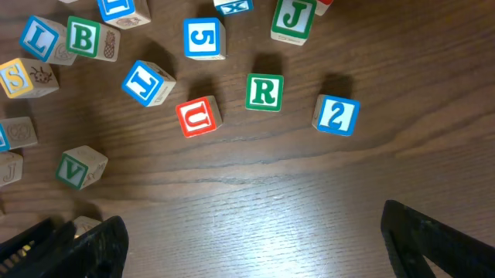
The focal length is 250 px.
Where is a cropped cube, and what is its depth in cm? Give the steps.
Pixel: (148, 84)
Edge pixels: (131, 71), (165, 97)
Span in pixels = sqrt((165 - 131)^2 + (97 - 71)^2) = 43 px
Real span: about 3.7 cm
Distance from the camera = focal length * real span / span in pixels = 250 * 3.7 / 43 = 21.5 cm
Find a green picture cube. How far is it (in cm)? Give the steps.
Pixel: (265, 84)
Edge pixels: (263, 110), (265, 74)
Span in pixels = sqrt((265 - 263)^2 + (110 - 74)^2) = 36 px
Real span: about 2.9 cm
Distance from the camera = focal length * real span / span in pixels = 250 * 2.9 / 36 = 20.1 cm
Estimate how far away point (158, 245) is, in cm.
28.4
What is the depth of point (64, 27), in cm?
23.3
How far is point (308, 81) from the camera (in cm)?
23.3
